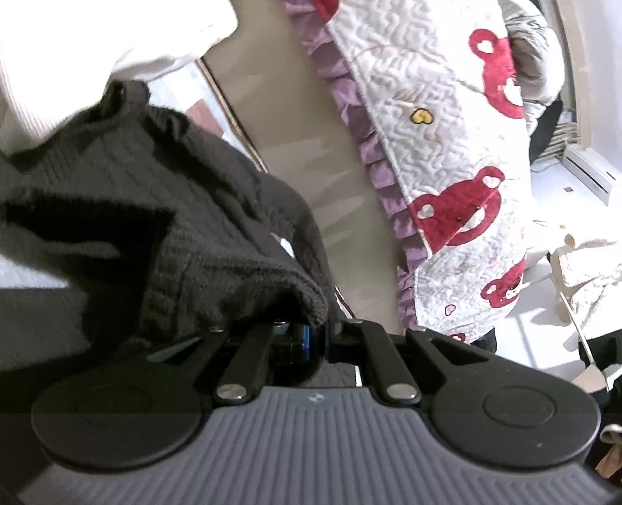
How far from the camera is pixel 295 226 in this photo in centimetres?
52.3

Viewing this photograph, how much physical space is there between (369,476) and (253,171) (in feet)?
1.239

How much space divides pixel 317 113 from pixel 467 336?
888 millimetres

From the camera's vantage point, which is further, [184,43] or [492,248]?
[492,248]

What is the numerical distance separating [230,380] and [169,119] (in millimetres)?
271

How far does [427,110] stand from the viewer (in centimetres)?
43.8

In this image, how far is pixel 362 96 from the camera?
41.7 centimetres

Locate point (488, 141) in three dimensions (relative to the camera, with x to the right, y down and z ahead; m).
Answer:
(0.352, -0.201, 0.477)

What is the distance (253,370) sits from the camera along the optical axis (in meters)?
0.068

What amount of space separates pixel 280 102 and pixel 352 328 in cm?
44.7

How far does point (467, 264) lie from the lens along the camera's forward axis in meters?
0.670

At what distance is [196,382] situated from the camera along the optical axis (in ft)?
0.212

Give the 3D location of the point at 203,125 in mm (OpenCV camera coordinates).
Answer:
(-153, -163, 361)

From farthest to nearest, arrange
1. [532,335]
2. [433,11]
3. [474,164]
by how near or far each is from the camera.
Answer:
[532,335] > [474,164] > [433,11]

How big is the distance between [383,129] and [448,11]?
260 mm

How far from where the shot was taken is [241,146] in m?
0.458

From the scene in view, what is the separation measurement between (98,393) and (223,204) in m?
0.303

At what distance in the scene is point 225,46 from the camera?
15.11 inches

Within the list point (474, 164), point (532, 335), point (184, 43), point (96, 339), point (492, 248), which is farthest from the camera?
point (532, 335)

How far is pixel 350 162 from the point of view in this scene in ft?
1.712

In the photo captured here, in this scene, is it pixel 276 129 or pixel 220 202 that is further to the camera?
pixel 276 129

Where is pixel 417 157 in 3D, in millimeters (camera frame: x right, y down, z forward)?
(195, -156, 497)

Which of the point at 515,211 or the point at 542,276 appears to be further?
the point at 542,276
